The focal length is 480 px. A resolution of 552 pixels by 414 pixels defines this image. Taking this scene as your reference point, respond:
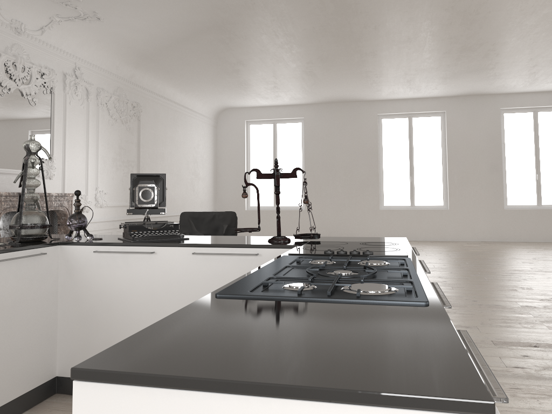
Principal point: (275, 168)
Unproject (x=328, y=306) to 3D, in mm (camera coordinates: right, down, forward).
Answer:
(118, 311, 1079)

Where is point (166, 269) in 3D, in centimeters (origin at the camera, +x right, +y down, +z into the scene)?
(-62, 57, 269)

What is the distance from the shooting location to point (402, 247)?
7.57ft

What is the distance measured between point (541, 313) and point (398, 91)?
817 centimetres

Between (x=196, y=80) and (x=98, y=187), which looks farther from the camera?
(x=196, y=80)

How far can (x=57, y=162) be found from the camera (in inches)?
285

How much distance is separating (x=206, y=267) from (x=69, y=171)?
18.6ft

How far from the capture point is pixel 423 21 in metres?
7.28

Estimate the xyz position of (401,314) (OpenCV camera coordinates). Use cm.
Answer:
(26, 30, 100)

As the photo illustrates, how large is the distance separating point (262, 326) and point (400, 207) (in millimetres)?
12536

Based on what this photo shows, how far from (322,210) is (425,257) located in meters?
4.58

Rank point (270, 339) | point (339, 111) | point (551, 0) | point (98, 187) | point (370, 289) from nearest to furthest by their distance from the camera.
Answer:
point (270, 339) → point (370, 289) → point (551, 0) → point (98, 187) → point (339, 111)

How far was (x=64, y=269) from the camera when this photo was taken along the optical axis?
2.83 meters

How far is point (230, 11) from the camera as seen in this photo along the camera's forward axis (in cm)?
682

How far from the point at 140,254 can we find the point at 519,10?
6.57 m

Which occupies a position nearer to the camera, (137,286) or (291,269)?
(291,269)

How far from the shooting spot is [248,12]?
6847mm

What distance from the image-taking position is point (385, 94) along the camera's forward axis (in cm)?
1230

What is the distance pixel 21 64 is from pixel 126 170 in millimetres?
3088

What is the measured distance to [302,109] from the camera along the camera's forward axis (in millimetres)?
13593

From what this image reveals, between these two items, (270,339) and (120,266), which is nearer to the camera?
(270,339)

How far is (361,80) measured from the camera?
10.9 m

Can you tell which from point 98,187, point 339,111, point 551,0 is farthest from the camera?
point 339,111
